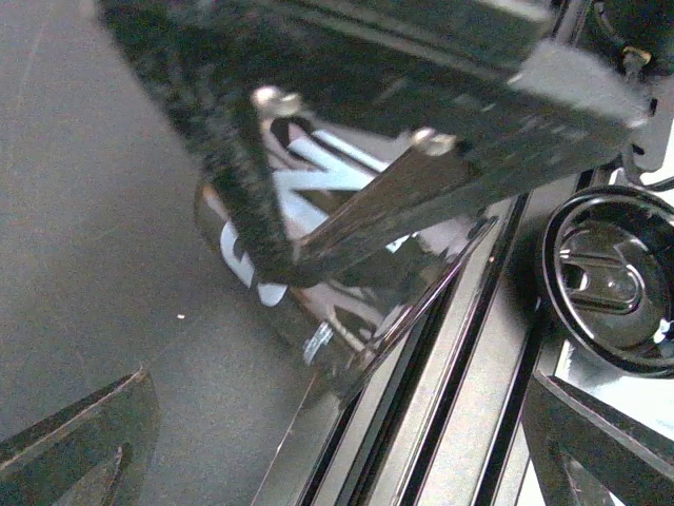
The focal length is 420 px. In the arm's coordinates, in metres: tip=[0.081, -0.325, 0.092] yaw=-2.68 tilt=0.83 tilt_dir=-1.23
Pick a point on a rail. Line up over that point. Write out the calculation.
Rail: at (453, 401)
Where the gripper would land: (314, 407)
Offset right in the picture ≈ 0.061 m
Offset up in the picture ≈ 0.003 m
Picture right, in the arm's axes = (cos(yaw), sin(yaw)) = (cos(-2.68), sin(-2.68)) = (-0.895, -0.445)
Picture up, in the arm's axes = (-sin(yaw), cos(yaw)) = (0.445, -0.895)
Move = offset right × picture right + offset up × picture up = 0.061 × (-0.895, -0.445) + 0.003 × (0.445, -0.895) = (-0.053, -0.030) m
New position = tip + move = (0.081, -0.325) + (-0.053, -0.030) = (0.028, -0.355) m
Distance to move = √((-0.053)² + (-0.030)²) = 0.061 m
Lined up before the move (within 0.02 m)? 0.061 ≥ 0.02, so no
